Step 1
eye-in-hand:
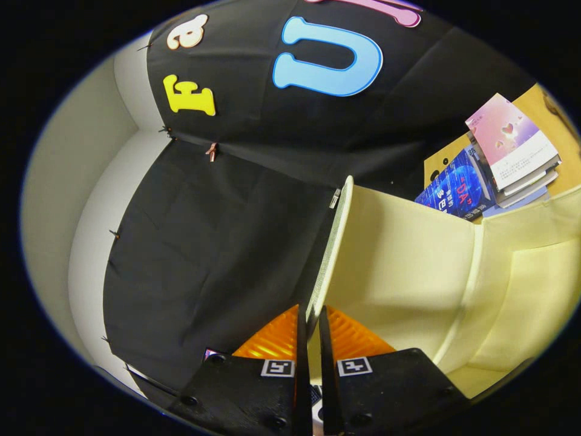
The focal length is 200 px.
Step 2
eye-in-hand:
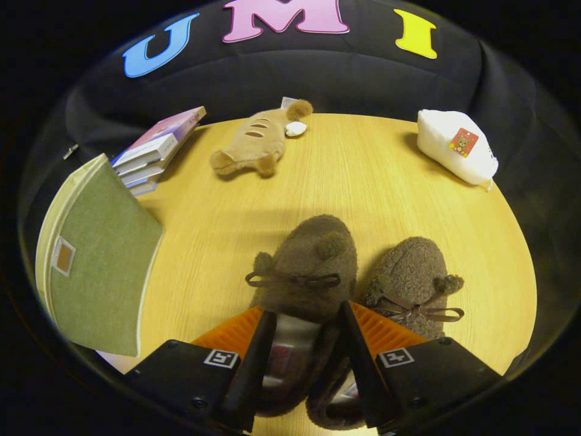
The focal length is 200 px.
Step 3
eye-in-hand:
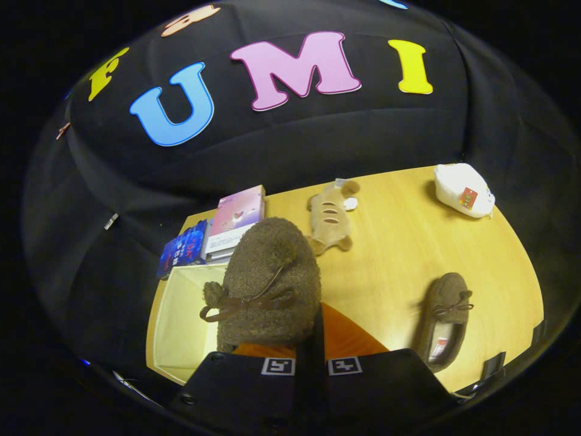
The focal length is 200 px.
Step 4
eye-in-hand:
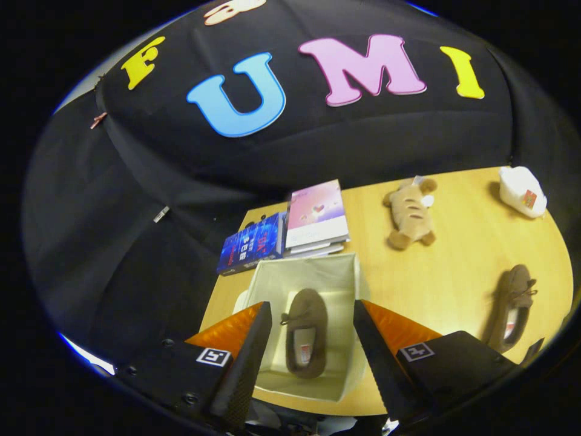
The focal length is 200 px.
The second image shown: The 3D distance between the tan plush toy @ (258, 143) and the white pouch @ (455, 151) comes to 0.33m.
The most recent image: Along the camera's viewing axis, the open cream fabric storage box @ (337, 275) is 0.36m out.
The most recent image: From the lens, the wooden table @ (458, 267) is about 0.32m away.
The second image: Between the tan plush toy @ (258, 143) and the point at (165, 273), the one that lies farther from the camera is the tan plush toy @ (258, 143).
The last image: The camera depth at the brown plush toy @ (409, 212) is 0.43m.
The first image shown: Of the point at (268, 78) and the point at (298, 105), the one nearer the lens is the point at (268, 78).
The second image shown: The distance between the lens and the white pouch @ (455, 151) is 0.22m.
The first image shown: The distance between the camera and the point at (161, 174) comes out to 1.03m.
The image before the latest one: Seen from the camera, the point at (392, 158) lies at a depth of 0.70m.
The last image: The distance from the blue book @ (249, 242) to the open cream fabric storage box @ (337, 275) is 0.38m.
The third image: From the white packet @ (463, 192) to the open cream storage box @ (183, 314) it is 0.72m.
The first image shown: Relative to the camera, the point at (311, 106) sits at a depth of 0.61m.
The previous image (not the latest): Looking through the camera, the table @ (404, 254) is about 0.39m away.
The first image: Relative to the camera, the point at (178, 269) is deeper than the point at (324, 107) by 0.21m.
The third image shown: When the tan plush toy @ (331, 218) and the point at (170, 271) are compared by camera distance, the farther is the point at (170, 271).
